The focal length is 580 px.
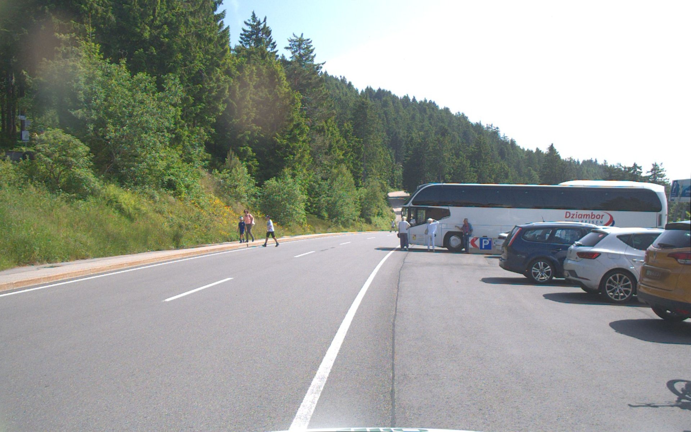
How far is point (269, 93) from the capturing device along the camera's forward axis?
58.2 meters

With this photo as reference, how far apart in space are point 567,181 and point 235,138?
1293 inches

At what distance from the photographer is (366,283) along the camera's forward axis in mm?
13647

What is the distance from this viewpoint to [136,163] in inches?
1103

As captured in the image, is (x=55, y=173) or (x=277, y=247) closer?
(x=55, y=173)

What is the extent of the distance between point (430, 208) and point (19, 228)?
1923 centimetres

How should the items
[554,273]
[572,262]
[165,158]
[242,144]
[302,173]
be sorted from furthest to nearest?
[302,173] > [242,144] > [165,158] > [554,273] > [572,262]

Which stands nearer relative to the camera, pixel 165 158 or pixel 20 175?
pixel 20 175

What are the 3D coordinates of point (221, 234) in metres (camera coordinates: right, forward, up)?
(-7.25, 32.59, -1.16)

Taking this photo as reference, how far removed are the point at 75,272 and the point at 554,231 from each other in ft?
39.5

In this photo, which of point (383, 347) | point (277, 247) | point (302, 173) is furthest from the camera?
point (302, 173)

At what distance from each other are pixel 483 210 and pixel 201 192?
1802cm

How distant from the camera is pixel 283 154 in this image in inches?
2194

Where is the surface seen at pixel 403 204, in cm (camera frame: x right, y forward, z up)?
(278, 3073, 39)

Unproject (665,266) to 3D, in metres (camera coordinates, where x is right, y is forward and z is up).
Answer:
(4.64, 8.58, -0.77)

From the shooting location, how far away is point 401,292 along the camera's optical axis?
12099mm

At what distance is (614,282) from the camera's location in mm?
11405

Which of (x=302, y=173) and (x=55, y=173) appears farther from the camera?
(x=302, y=173)

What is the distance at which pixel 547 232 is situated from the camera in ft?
52.4

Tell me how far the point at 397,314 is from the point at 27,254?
492 inches

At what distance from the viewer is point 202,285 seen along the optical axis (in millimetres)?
12766

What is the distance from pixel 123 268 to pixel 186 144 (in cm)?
2044

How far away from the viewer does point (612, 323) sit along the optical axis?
29.2 feet
